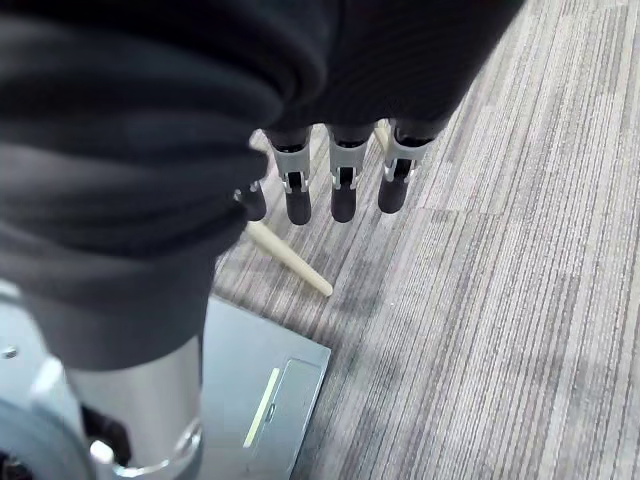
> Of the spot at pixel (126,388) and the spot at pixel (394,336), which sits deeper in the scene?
spot at pixel (394,336)
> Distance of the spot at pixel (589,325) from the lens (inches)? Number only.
13.9
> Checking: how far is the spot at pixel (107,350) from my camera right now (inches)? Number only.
2.4
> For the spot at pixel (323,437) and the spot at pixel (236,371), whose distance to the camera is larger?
spot at pixel (323,437)
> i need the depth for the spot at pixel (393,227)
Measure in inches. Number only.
20.9
